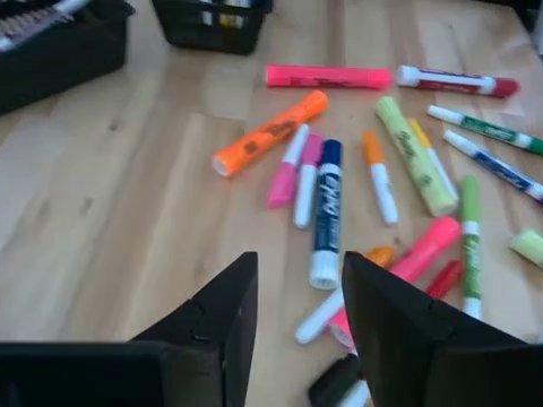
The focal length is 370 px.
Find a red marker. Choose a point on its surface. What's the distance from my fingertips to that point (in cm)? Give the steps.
Where the fingertips would meet: pixel (303, 271), depth ≈ 11.0 cm
Red marker: pixel (423, 78), depth ≈ 34.6 cm
Forward = object depth - fingertip depth = 34.6 - 11.0 = 23.6 cm
Right of the fingertips ≈ 13.6 cm
Down from the fingertips ≈ -14.1 cm
Straight-line distance = √(forward² + right² + down²) = √(23.6² + 13.6² + (-14.1)²) = 30.7 cm
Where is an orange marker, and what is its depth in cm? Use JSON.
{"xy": [230, 159], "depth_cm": 26.6}
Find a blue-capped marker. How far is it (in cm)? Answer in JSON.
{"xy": [540, 192], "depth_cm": 28.4}
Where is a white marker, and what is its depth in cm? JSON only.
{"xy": [313, 147], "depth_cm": 28.2}
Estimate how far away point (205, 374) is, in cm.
5.0
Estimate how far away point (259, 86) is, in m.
0.335
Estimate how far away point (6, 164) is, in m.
0.259
